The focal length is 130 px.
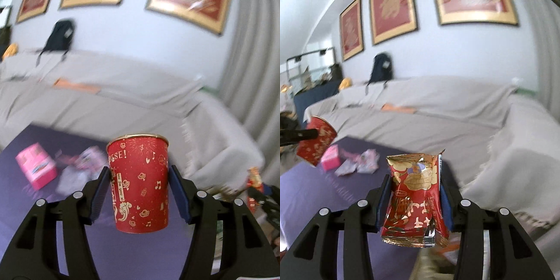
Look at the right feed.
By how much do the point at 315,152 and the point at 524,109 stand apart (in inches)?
28.75

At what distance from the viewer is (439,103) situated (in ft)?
3.192

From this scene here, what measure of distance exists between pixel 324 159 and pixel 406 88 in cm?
90.9

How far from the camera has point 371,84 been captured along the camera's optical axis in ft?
4.396

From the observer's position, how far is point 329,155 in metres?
0.434

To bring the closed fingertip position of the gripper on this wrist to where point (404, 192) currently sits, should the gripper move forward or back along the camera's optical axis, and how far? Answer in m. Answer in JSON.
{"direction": "back", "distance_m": 0.026}

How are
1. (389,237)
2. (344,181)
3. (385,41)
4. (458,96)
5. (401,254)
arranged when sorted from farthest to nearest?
(385,41)
(458,96)
(344,181)
(401,254)
(389,237)

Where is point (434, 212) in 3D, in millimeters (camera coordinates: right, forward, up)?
(11, 88, -53)

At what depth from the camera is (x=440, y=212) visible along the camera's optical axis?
0.086 meters

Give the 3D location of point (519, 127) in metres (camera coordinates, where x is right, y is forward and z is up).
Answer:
(0.298, 0.314, 0.040)

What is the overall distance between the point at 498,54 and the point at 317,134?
119.8cm

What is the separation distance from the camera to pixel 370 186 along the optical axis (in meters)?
0.359

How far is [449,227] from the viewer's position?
65 mm

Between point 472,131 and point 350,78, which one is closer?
point 472,131

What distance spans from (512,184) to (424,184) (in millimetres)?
298

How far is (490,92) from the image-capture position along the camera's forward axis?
0.748 metres

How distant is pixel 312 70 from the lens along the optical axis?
160.9 centimetres

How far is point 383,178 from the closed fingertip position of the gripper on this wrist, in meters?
0.297

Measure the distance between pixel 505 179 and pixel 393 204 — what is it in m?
0.303

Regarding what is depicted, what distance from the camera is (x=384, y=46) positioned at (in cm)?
126.7

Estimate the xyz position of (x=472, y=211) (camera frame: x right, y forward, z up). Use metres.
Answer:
(0.031, 0.066, -0.042)

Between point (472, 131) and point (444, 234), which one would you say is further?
point (472, 131)

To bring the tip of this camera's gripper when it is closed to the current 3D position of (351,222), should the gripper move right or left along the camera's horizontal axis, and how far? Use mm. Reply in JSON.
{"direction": "left", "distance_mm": 31}

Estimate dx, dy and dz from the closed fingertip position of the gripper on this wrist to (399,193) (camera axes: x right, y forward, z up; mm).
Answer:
(-12, -26, -2)

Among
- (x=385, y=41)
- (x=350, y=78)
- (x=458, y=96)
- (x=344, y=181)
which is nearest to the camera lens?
(x=344, y=181)

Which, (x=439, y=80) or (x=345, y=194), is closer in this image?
(x=345, y=194)

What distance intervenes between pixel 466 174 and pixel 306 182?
607 millimetres
